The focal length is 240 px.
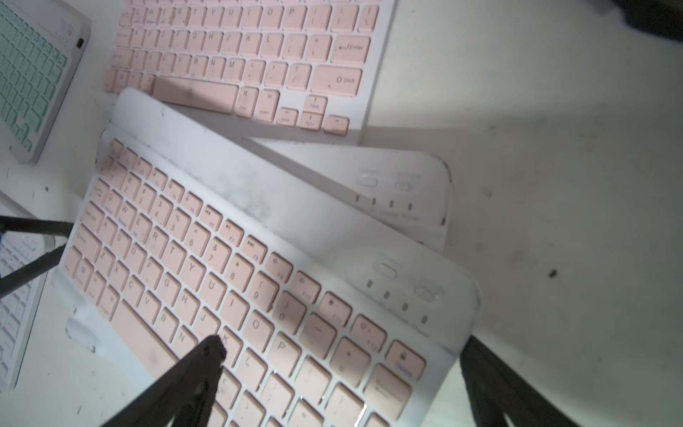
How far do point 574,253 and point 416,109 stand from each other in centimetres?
9.2

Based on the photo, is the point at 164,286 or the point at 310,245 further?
the point at 164,286

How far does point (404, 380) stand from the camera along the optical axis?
0.09 metres

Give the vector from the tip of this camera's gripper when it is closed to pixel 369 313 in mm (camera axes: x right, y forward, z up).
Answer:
(12, 5, 11)

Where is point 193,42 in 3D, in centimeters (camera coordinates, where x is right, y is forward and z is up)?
(-10.7, 17.6, 11.5)

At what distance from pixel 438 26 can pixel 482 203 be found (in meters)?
0.09

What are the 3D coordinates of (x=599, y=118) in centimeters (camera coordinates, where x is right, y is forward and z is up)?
(11.0, 10.2, 3.6)

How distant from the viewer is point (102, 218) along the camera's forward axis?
0.17 meters

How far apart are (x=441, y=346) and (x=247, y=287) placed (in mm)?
92

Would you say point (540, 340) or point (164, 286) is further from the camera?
point (164, 286)

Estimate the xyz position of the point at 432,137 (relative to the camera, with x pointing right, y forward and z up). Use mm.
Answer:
(47, 122, 35)

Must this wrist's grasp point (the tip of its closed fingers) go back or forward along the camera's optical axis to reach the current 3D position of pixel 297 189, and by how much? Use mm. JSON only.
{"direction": "forward", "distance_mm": 21}

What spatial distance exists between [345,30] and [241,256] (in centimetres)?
13.2

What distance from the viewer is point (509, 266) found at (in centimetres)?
10.8

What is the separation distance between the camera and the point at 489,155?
11.4 cm

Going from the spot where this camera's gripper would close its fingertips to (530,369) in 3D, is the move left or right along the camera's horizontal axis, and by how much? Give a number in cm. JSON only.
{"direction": "right", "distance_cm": 8.2}

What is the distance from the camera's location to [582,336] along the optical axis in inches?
3.88

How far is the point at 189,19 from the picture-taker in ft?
0.59

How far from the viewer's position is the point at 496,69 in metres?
0.12

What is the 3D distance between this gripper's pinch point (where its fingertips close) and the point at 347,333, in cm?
0.8

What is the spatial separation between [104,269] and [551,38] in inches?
11.15

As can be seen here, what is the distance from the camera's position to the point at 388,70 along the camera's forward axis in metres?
0.13

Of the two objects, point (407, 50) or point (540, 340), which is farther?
point (407, 50)

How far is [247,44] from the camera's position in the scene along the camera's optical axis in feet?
0.52

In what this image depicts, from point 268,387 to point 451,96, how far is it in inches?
6.28
